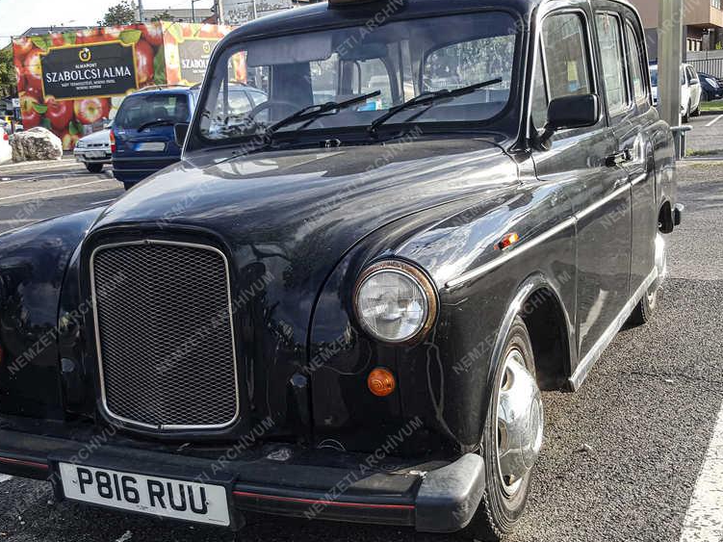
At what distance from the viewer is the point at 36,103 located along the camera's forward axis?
92.2 ft

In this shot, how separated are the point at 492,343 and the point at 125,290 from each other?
1252 millimetres

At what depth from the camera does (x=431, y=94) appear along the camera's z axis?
12.8 ft

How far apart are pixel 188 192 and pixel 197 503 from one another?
118cm

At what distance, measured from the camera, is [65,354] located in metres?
3.19

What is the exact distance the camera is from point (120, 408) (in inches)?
121

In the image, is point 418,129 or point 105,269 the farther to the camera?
point 418,129

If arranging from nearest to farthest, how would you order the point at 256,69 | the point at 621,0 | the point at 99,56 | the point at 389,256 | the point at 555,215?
the point at 389,256
the point at 555,215
the point at 256,69
the point at 621,0
the point at 99,56

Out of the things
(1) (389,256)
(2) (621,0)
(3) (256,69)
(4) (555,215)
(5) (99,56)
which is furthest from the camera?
(5) (99,56)

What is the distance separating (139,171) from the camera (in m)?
13.6

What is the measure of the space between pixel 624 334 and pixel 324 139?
8.78 ft

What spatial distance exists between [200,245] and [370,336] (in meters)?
0.65

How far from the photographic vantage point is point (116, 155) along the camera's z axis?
1389cm

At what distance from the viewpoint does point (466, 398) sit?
108 inches

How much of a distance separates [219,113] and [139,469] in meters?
2.15

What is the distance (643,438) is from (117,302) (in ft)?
8.08

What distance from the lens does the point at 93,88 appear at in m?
27.6

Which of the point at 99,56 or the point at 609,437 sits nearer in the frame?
the point at 609,437

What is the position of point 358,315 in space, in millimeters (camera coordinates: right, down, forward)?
(-9, 134, 2625)

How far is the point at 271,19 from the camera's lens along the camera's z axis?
14.5ft

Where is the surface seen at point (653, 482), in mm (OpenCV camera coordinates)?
(1191, 865, 3586)

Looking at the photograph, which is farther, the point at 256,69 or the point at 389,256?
the point at 256,69

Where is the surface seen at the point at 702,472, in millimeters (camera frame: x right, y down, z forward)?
(1414, 835, 3650)
